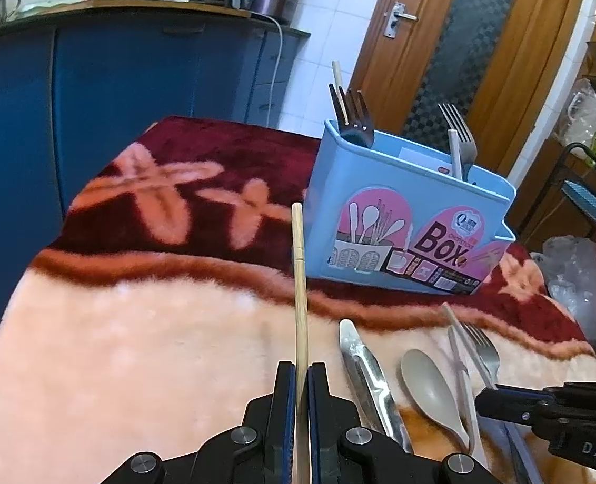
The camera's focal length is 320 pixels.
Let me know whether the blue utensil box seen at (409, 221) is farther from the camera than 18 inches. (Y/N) N
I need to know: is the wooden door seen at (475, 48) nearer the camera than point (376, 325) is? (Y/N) N
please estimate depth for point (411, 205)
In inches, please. around 8.3 inches
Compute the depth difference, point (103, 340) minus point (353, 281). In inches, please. around -3.7 inches
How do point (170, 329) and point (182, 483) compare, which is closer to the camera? point (182, 483)
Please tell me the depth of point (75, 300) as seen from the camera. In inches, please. around 6.7 inches
